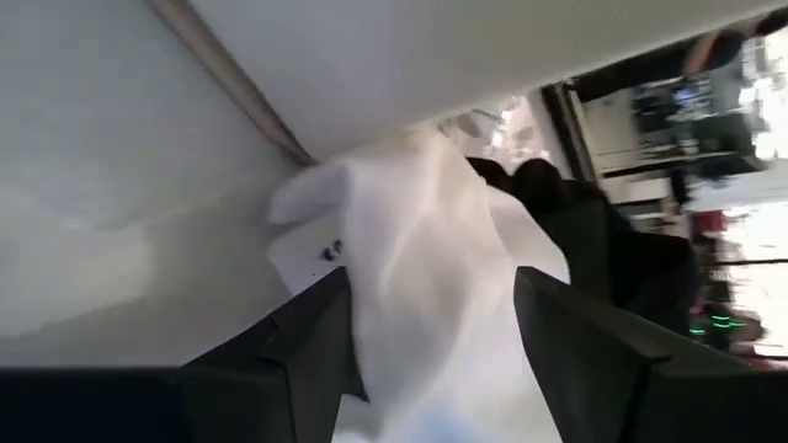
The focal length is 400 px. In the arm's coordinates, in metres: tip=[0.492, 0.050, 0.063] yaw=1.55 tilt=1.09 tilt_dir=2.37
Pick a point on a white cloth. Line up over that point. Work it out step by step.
White cloth: at (430, 283)
Where the gripper would land: (421, 291)
Gap right in the picture ≈ 0.003 m
Gap up in the picture ≈ 0.002 m
Picture right, in the arm's axes = (cos(yaw), sin(yaw)) = (cos(1.55), sin(1.55)) = (0.021, 1.000)
Picture up, in the arm's axes = (-sin(yaw), cos(yaw)) = (-1.000, 0.021)
Move = gap right · picture right + gap up · picture up = 0.003 · (0.021, 1.000) + 0.002 · (-1.000, 0.021) = (-0.002, 0.003) m
New position = tip + move = (0.492, 0.050) + (-0.002, 0.003) = (0.490, 0.053) m
Length of the move = √((-0.002)² + 0.003²) = 0.004 m
Lined up already (within 0.02 m)? 0.004 < 0.02, so yes
